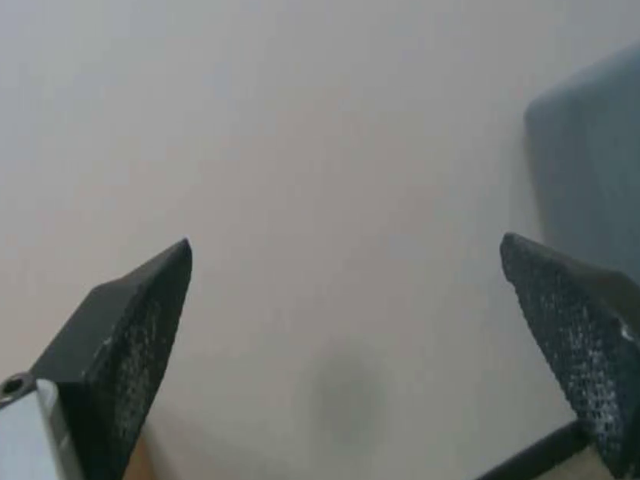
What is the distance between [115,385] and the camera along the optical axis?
0.079 meters

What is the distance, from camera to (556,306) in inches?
3.85

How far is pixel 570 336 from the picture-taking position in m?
0.093

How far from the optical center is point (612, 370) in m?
0.080

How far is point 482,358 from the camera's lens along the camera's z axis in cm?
38.7

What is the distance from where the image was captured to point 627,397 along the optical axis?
3.04 inches

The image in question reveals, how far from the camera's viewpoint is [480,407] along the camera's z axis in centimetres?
38.5
